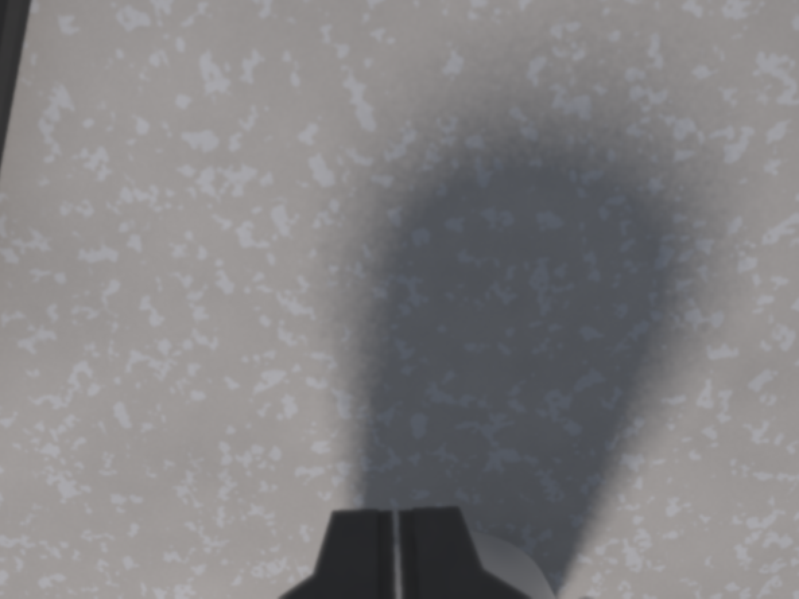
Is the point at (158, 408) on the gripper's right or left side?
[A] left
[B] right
[A]
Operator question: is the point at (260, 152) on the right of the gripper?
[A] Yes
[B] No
[B]
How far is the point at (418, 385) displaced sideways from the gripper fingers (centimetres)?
Right 0.8cm
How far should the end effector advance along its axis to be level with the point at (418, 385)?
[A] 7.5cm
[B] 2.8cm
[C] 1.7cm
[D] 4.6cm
[A]
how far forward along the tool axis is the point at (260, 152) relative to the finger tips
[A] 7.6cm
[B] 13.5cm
[A]
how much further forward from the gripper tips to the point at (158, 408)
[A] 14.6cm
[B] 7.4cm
[B]
